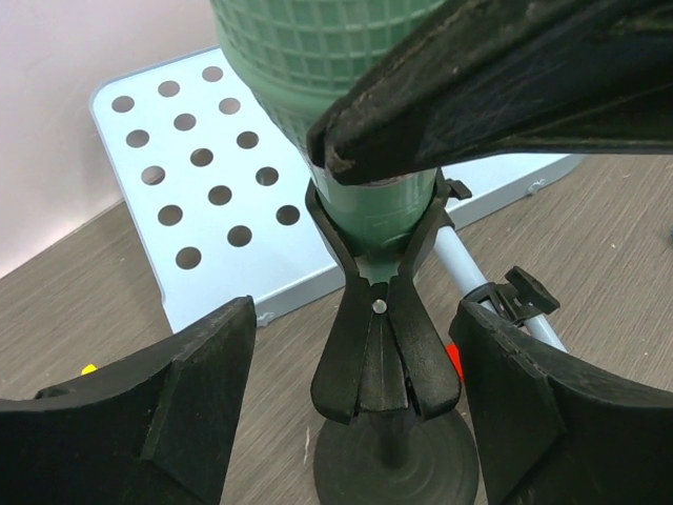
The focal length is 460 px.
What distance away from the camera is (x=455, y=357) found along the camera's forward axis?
33.0cm

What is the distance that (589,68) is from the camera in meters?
0.062

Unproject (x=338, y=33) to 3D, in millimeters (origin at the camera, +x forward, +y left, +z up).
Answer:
(59, 0, 28)

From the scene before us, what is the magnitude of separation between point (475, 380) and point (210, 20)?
49.8 cm

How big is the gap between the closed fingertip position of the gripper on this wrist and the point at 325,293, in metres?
0.242

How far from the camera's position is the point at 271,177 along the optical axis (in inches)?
15.71

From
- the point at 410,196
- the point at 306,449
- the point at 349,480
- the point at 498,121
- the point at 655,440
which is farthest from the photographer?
the point at 306,449

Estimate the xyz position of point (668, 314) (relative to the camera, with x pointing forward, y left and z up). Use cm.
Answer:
(34.4, -26.5, -4.9)

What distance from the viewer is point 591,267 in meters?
0.379

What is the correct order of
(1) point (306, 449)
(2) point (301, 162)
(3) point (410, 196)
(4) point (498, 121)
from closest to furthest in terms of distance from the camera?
(4) point (498, 121) → (3) point (410, 196) → (1) point (306, 449) → (2) point (301, 162)

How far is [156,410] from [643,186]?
48.8 cm

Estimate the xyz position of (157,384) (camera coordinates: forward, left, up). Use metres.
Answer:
(0.083, 0.032, -0.024)

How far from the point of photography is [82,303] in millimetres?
421

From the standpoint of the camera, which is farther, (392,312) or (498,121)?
(392,312)

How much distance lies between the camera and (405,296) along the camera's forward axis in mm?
131

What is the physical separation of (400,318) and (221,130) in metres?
0.340

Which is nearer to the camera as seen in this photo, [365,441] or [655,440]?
[655,440]

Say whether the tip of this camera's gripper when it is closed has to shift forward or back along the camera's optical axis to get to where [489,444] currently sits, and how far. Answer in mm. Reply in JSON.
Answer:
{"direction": "back", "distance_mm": 40}

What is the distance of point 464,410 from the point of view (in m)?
0.321

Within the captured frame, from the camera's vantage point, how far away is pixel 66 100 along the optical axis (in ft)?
1.416

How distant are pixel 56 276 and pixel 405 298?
425 millimetres

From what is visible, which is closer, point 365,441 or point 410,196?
point 410,196

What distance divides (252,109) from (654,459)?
425 millimetres

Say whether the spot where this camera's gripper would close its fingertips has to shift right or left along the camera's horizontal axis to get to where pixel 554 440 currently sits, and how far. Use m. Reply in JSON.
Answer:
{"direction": "right", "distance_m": 0.030}

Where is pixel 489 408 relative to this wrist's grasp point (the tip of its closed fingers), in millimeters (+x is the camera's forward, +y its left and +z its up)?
(-41, -32, -19)

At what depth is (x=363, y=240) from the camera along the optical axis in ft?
0.438
